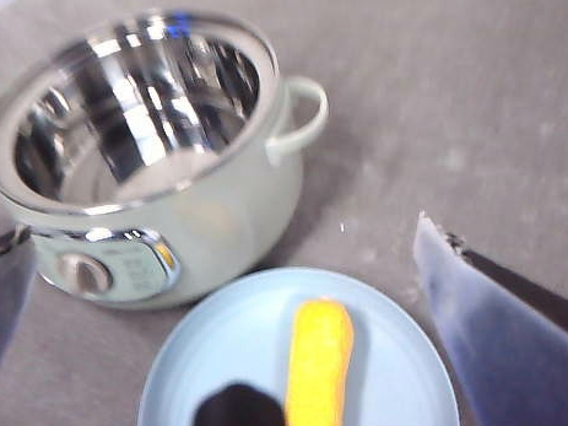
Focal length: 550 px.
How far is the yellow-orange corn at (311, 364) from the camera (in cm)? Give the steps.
Real size ≈ 3.7 cm
Edges: (290, 362), (347, 369)
Size in pixels = √((347 − 290)² + (369 − 362)²) = 57 px
Depth = focal length × real size / size in pixels = 550 × 3.7 / 57 = 35.7 cm
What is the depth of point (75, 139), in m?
0.486
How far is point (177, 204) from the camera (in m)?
0.356
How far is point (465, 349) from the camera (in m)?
0.111
